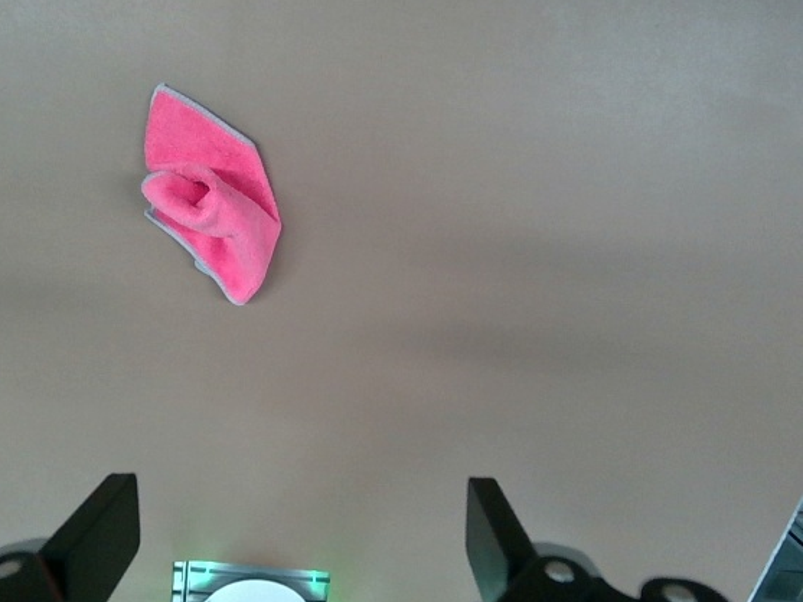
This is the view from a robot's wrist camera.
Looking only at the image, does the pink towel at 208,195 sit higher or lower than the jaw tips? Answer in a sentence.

The pink towel at 208,195 is higher in the image.

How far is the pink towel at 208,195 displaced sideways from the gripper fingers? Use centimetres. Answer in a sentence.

Compared with the fingertips, the pink towel at 208,195 sits off to the side by 9.8 centimetres to the left.

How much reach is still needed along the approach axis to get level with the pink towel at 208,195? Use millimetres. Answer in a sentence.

In the gripper's forward direction, the gap from the tips to the pink towel at 208,195 measures 305 millimetres.

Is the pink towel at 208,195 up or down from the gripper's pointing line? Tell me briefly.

It's up in the gripper's frame.

